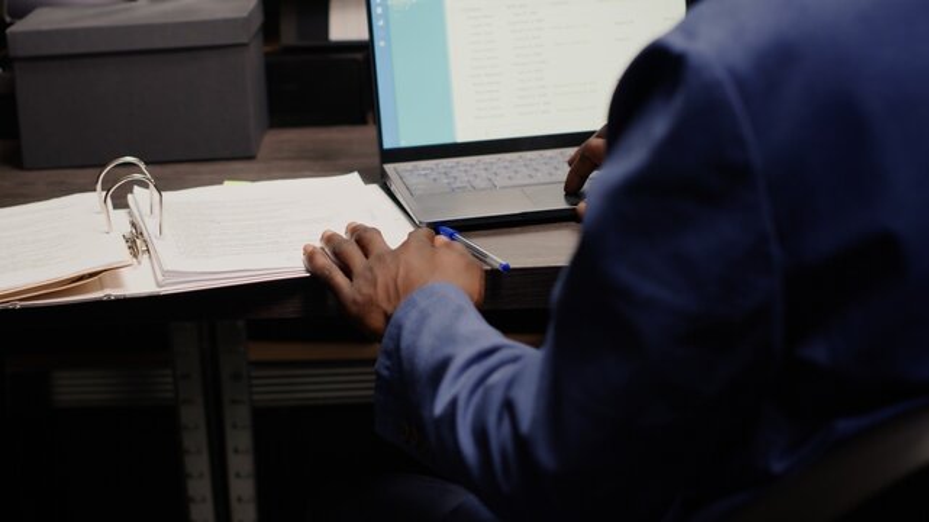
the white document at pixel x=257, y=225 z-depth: 137 cm.
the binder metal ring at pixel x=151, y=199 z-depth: 143 cm.
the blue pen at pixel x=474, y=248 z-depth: 134 cm.
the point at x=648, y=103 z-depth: 95 cm.
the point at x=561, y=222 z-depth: 143 cm.
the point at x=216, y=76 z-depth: 165 cm.
